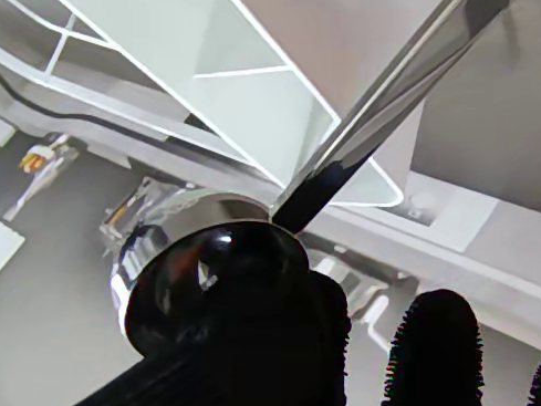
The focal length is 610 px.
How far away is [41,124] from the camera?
36.78 inches

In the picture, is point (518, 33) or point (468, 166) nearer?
point (518, 33)

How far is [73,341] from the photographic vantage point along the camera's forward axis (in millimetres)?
601

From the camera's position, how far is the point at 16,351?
632 mm

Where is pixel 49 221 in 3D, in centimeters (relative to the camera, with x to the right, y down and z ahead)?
(-24.9, 2.6, 75.2)

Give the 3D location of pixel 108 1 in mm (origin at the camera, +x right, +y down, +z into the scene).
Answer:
(-44, -56, 192)

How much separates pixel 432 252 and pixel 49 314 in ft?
1.291

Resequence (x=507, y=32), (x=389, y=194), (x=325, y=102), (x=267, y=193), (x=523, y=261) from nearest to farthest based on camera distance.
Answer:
(x=325, y=102) < (x=389, y=194) < (x=507, y=32) < (x=523, y=261) < (x=267, y=193)

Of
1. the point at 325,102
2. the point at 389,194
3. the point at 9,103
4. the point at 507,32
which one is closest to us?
the point at 325,102

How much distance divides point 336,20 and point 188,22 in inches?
2.04

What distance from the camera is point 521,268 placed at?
0.433 m

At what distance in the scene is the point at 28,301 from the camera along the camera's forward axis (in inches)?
26.48

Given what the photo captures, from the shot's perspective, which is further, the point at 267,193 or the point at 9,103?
the point at 9,103

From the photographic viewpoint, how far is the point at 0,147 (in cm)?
95.5

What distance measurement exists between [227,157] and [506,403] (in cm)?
40.3

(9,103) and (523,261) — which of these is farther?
(9,103)

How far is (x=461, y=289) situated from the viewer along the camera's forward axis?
44.7 cm

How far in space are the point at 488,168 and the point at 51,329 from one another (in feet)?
1.462

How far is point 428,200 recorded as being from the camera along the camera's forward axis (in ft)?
1.689

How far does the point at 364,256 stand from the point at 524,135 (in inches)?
7.43

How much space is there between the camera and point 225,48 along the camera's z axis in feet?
0.689

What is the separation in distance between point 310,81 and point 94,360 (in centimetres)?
46.4

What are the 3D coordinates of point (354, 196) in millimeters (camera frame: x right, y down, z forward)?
(36, -3, 253)
